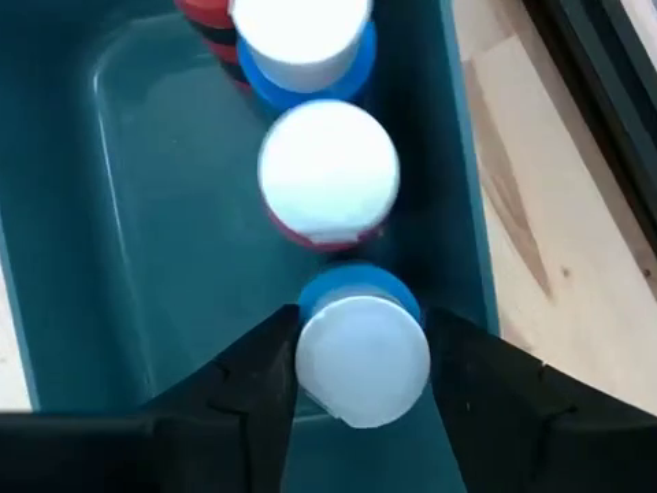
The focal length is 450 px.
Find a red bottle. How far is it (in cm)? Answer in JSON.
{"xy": [330, 173], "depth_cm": 8.6}
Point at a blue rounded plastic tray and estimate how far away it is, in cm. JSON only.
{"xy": [65, 206], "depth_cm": 16.7}
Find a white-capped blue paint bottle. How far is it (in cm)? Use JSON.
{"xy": [362, 348], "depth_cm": 8.8}
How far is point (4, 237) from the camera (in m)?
0.14
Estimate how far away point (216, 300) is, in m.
0.19
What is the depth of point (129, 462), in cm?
3.6
